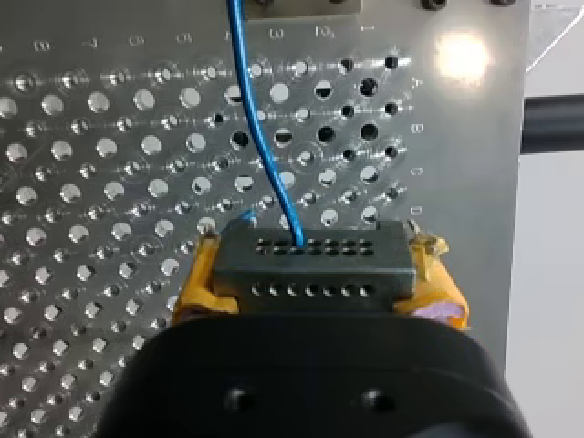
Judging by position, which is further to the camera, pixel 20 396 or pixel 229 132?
pixel 20 396

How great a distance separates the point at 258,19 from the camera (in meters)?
0.238

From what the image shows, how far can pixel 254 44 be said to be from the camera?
0.242m

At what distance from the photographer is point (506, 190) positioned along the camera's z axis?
26.6 cm

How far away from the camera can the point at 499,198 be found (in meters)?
0.267

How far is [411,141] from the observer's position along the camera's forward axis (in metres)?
0.257

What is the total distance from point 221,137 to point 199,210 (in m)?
0.037

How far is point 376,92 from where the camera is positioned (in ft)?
0.818

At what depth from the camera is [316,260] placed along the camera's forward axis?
12.2 centimetres

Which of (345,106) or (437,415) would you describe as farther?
(345,106)

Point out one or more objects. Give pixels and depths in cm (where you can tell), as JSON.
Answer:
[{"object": "perforated counter", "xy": [64, 183], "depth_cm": 25.9}, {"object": "thin blue cable", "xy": [260, 137]}, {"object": "connector", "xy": [311, 261], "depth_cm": 12.1}]

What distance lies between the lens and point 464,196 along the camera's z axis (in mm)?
266

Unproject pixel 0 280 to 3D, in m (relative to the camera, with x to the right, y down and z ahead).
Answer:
(-0.142, 0.030, 0.273)

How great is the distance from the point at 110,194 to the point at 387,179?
0.433ft

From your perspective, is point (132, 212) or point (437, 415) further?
point (132, 212)

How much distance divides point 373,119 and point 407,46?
3.5cm

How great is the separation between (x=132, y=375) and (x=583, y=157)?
11.43 inches

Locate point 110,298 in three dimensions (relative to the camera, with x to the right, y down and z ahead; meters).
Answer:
(-0.091, 0.040, 0.278)
